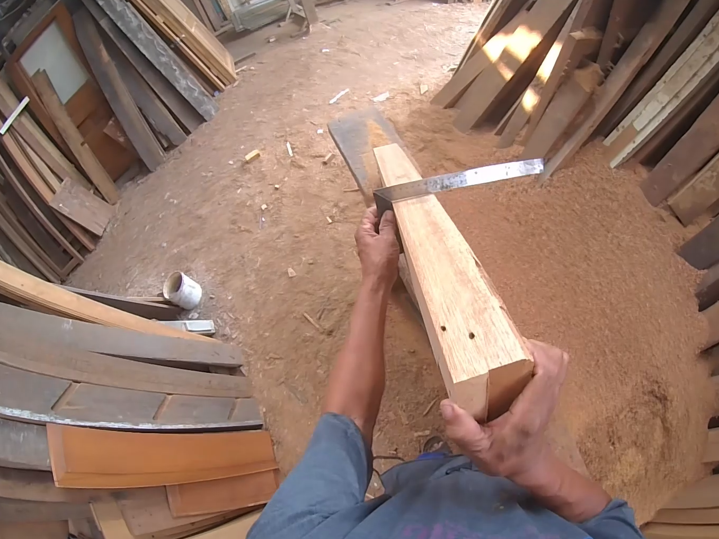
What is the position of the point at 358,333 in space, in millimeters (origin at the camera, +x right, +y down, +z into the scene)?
(-2, 93, 472)

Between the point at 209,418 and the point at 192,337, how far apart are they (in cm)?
41.4

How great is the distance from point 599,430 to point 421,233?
94.1 cm

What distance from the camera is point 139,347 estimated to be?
1.04 meters

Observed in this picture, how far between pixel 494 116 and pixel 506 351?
5.140 ft

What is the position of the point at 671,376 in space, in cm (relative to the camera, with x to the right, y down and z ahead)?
(92.7, 31.4, 59.8)

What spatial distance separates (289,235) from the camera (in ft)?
6.02

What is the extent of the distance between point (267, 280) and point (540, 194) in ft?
4.72

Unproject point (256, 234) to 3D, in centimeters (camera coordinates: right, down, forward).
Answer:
(-61.9, -21.1, 188.2)

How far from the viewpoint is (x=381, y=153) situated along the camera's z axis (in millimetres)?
807

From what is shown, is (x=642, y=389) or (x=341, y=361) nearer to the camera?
(x=341, y=361)

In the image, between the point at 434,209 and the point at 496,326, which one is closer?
the point at 496,326

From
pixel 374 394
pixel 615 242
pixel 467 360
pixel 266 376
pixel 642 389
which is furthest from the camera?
pixel 266 376

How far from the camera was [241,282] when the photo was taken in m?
1.76

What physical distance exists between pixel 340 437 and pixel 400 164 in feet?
1.84

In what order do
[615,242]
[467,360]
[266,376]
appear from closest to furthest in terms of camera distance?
[467,360], [615,242], [266,376]

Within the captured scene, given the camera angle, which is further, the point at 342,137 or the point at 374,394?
the point at 342,137

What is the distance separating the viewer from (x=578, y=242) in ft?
3.22

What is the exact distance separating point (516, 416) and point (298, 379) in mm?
1366

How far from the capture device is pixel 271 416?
140.0 centimetres

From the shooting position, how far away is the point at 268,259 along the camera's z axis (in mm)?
1820

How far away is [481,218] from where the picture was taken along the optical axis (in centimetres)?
144.3

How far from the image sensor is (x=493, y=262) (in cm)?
128.1
